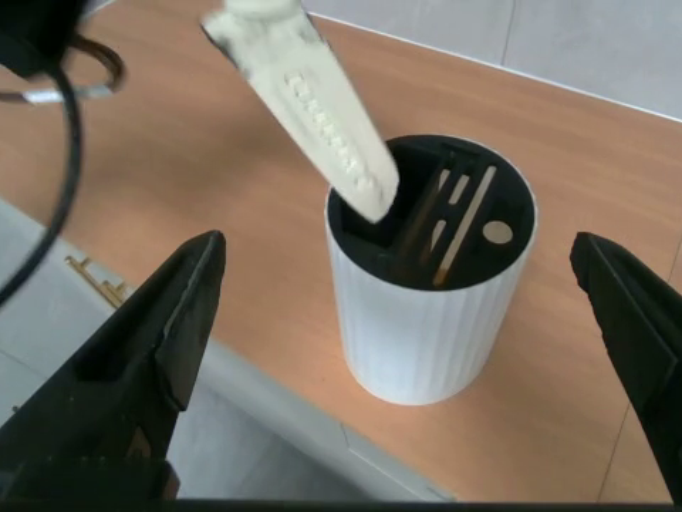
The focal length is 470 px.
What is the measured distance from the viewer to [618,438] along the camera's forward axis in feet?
1.211

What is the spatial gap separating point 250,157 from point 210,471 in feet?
2.715

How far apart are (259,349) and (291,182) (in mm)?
233

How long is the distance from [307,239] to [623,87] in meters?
0.463

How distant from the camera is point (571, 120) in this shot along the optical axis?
2.017ft

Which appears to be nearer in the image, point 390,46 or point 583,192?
point 583,192

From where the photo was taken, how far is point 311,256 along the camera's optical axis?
1.707 ft

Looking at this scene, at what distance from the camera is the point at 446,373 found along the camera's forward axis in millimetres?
358

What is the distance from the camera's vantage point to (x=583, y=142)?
586mm

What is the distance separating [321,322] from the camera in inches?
18.38

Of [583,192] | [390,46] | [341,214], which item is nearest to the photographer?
[341,214]

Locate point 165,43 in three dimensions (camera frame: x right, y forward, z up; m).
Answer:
(-0.322, 0.870, 0.392)

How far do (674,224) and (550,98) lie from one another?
0.252 meters

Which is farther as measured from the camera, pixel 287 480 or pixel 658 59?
pixel 287 480

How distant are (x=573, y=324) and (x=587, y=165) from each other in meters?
0.235

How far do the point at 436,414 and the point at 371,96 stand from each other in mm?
470

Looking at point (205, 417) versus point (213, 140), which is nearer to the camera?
point (213, 140)

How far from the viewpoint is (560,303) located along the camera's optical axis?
0.450 meters

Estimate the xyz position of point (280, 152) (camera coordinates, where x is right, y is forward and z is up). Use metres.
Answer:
(-0.081, 0.638, 0.140)

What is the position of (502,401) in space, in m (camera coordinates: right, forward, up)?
(0.142, 0.399, -0.128)

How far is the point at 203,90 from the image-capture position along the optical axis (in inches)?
29.86

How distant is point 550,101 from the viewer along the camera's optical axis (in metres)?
0.641

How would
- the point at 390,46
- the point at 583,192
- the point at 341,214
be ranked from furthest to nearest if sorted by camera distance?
the point at 390,46, the point at 583,192, the point at 341,214
